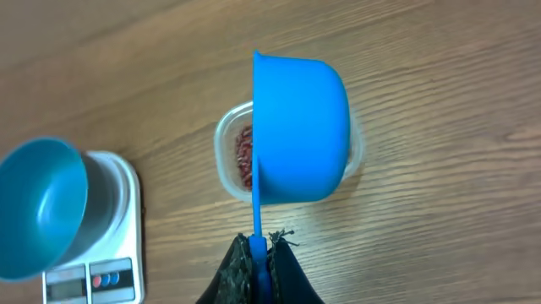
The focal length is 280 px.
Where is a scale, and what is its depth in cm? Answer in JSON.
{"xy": [98, 279], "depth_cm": 36.7}
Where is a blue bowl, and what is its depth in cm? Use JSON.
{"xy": [44, 181], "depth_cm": 39.0}
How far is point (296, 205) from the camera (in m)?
0.350
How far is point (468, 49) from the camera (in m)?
0.349
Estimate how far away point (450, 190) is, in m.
0.312
